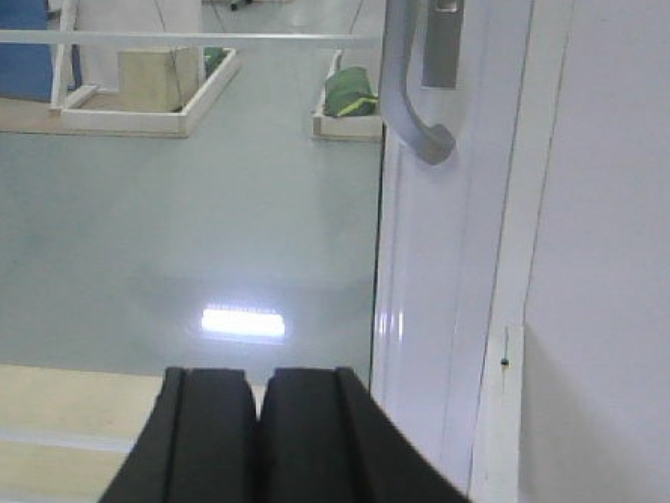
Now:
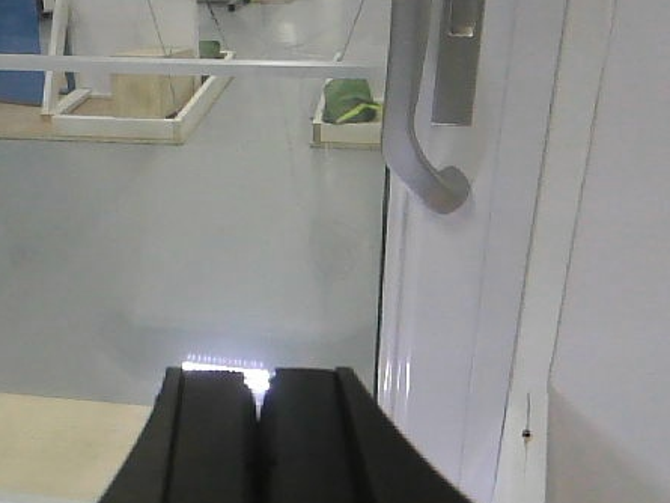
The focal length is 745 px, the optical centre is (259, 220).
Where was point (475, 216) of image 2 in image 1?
[458, 167]
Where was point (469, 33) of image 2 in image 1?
[452, 8]
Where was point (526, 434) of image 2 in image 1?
[504, 363]
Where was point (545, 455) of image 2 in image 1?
[520, 381]
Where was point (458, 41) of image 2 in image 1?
[444, 15]
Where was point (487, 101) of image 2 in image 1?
[468, 67]
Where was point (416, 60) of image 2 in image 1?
[408, 31]
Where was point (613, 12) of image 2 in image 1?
out of view
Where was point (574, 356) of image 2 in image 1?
[545, 292]
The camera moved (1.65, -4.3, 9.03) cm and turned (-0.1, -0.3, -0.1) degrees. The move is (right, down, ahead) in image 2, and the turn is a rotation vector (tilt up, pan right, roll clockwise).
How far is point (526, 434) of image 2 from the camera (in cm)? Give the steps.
Same point in image 1: (504, 363)
Lens distortion: small
Corrected for the turn = (504, 363) rotated by (0.1, 0.3, 0.1) degrees = (508, 362)
Disparity in y = 362 - 434 = -72 px
Pixels from centre = 362 - 220 = 142 px
Depth = (focal length * move down - pixels from centre * move ahead) / disparity = (745 * (-4.3) - 142 * 9.03) / (-72) = (-3203.5 - 1282.26) / (-72) = -4485.76 / (-72) = 62.3 cm
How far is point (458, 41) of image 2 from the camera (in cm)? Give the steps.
Same point in image 1: (444, 15)
Lens distortion: small
Corrected for the turn = (444, 15) rotated by (0.1, 0.3, 0.1) degrees = (449, 14)
Disparity in y = 14 - 41 = -27 px
Pixels from centre = 14 - 220 = -206 px
Depth = (focal length * move down - pixels from centre * move ahead) / disparity = (745 * (-4.3) - (-206) * 9.03) / (-27) = (-3203.5 - (-1860.18)) / (-27) = -1343.32 / (-27) = 49.8 cm
